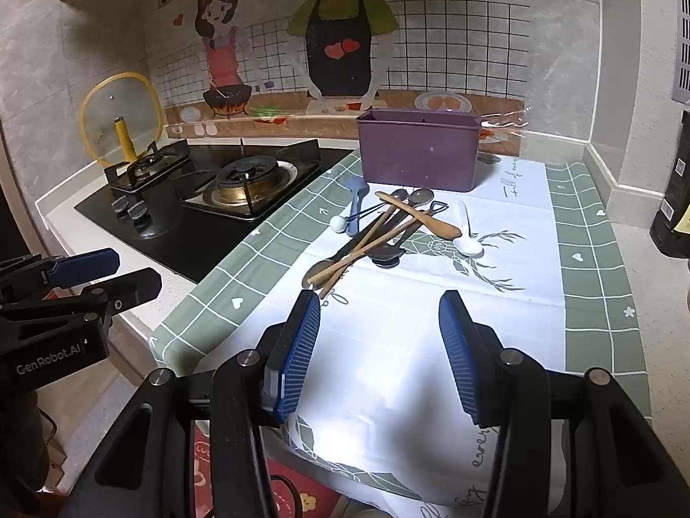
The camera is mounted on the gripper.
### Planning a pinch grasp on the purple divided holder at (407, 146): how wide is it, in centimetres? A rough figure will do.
18 centimetres

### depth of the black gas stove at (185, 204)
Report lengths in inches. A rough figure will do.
19 inches

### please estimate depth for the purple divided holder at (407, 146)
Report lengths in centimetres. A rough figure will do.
46 centimetres

